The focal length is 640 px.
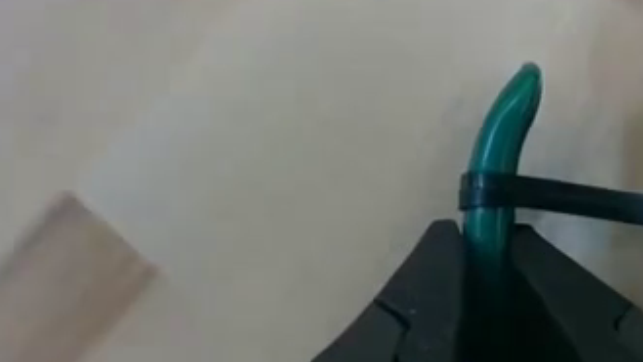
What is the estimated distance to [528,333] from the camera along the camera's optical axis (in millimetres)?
79

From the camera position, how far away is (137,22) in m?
0.123

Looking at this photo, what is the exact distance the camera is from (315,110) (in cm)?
12.0

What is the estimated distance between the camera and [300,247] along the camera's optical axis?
0.121 meters

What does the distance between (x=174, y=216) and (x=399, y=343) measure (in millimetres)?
67

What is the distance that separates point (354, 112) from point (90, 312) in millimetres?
60

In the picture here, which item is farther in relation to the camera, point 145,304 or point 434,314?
point 145,304

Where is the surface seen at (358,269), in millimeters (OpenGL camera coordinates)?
(7, -16, -120)

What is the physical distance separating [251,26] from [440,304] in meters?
0.069

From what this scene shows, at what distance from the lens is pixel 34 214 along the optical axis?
0.410ft

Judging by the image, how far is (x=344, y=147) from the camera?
0.393 feet

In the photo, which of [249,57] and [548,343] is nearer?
[548,343]

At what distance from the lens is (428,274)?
3.28 inches

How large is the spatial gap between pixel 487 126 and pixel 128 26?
0.227 ft

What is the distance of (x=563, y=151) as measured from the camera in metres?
0.116

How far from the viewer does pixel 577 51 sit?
0.115 m

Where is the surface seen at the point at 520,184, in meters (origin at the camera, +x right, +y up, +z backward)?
(0.030, -0.001, -0.093)

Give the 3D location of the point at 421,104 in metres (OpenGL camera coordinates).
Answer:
(0.019, 0.014, -0.118)

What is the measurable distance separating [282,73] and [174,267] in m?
0.041

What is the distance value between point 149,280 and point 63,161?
0.088ft

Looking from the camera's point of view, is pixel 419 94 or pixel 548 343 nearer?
pixel 548 343
